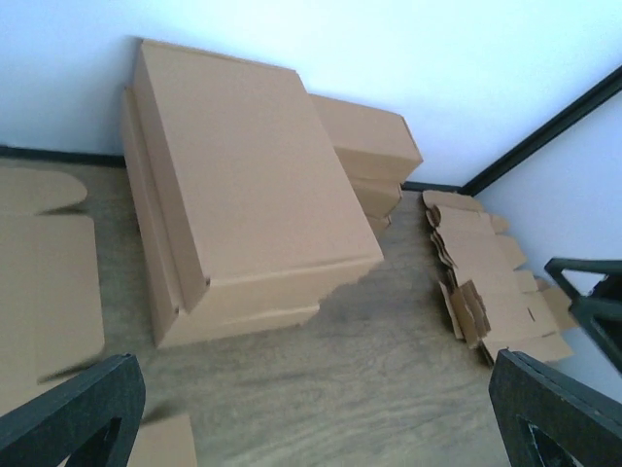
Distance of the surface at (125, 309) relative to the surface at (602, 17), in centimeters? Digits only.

76.5

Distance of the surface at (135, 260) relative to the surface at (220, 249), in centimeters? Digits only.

20.8

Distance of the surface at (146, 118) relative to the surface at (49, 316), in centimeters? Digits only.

21.3

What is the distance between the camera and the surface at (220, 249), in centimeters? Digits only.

29.0

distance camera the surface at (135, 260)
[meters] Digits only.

0.444

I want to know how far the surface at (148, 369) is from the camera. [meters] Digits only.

0.393

